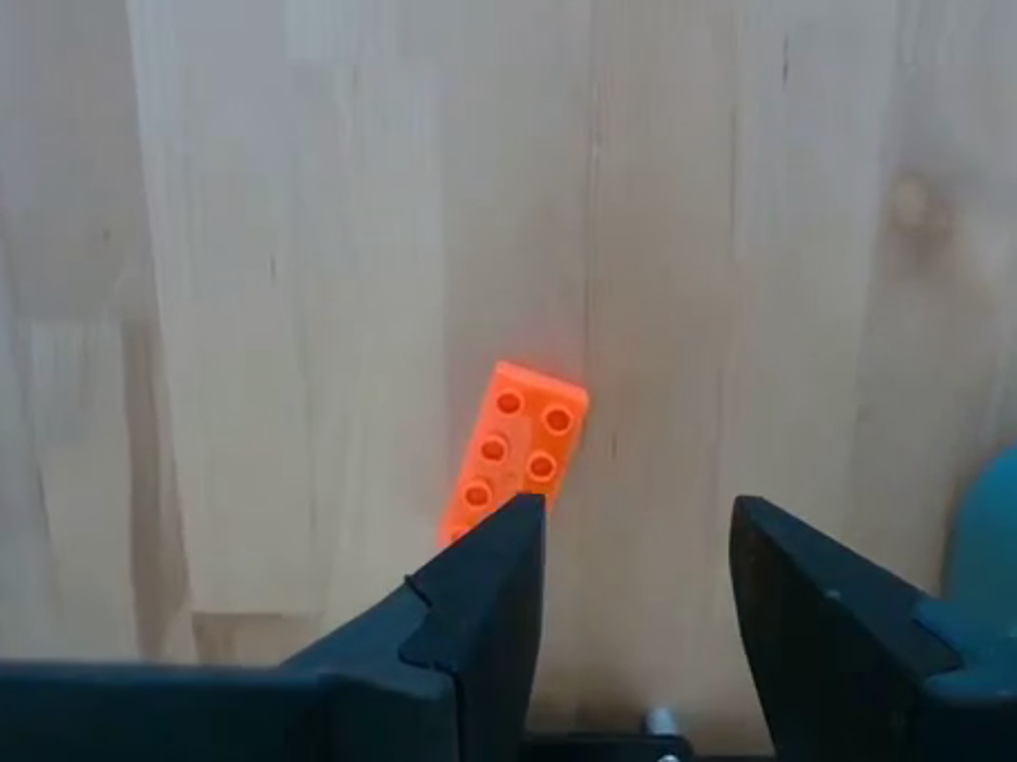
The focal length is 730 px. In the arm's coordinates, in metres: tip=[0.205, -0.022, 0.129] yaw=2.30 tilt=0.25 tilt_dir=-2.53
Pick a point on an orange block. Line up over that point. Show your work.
Orange block: at (515, 450)
Where the gripper would land: (593, 415)
Offset right in the picture: about -0.026 m
Offset up in the picture: about -0.009 m
Picture right, in the arm's axes = (cos(yaw), sin(yaw)) = (cos(2.30), sin(2.30)) = (-0.666, 0.746)
Picture up, in the arm's axes = (-sin(yaw), cos(yaw)) = (-0.746, -0.666)
Move = offset right * picture right + offset up * picture up = -0.026 * (-0.666, 0.746) + (-0.009) * (-0.746, -0.666) = (0.024, -0.013) m
Target = tip + move = (0.205, -0.022) + (0.024, -0.013) = (0.229, -0.035) m
Distance to move = sqrt(0.024^2 + (-0.013)^2) = 0.027 m
Lined up to begin with (within 0.02 m)? 0.027 >= 0.02, so no
